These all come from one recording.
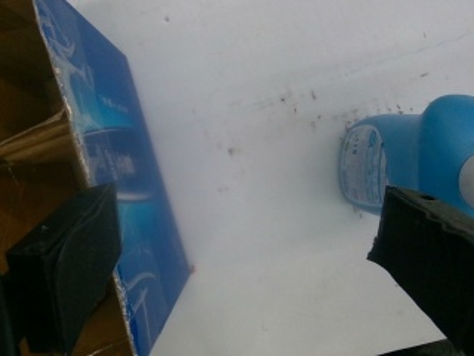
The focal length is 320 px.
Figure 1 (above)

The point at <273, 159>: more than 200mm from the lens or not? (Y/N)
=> Y
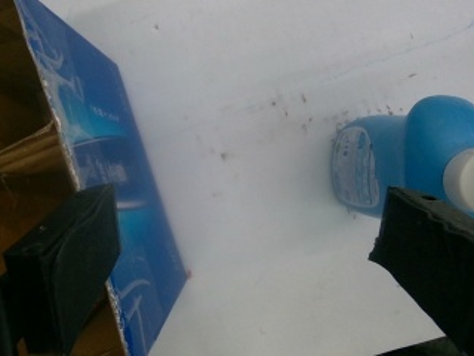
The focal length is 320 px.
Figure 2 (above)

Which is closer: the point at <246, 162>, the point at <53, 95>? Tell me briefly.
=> The point at <53, 95>, it seems.
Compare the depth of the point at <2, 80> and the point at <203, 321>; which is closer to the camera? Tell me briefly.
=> Closer: the point at <2, 80>
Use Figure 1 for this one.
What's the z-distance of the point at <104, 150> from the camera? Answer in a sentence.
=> Its depth is about 207mm.
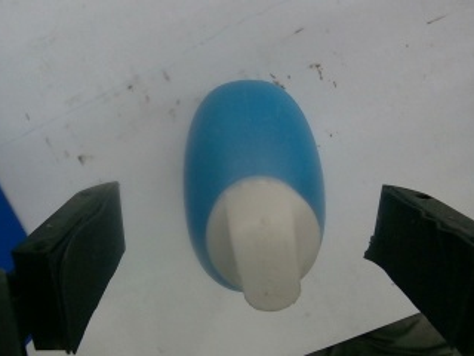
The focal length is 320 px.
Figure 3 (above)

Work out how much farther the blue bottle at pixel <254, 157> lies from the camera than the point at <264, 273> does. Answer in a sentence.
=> It's 22mm deeper.
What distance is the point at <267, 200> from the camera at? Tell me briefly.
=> About 89mm from the camera.
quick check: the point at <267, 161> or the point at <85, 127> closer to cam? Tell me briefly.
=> Should be the point at <267, 161>.
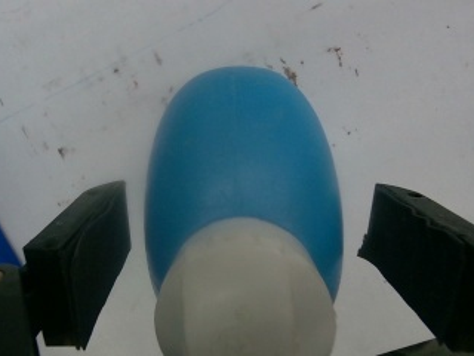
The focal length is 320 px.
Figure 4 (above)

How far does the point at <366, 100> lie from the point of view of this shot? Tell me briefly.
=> Roughly 230mm from the viewpoint.
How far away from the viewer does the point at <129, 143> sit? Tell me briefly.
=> 236mm, roughly.
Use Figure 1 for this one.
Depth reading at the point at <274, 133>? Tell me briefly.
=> Depth: 341mm.
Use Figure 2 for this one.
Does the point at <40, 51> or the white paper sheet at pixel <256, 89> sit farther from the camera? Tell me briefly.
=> The white paper sheet at pixel <256, 89>, I'd say.
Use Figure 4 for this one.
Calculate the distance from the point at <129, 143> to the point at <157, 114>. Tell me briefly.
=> Somewhere around 31mm.
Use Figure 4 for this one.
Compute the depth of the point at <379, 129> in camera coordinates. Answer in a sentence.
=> I'd say 234mm.
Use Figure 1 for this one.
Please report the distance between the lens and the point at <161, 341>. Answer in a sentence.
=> It's roughly 353mm from the lens.
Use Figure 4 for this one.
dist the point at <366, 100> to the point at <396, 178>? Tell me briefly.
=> 62mm
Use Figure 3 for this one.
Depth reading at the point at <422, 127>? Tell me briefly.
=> 276mm from the camera.
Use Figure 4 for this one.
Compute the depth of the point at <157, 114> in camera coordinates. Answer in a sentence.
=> That's 232mm.
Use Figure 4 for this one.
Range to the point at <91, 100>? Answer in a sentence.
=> The camera is 229mm from the point at <91, 100>.
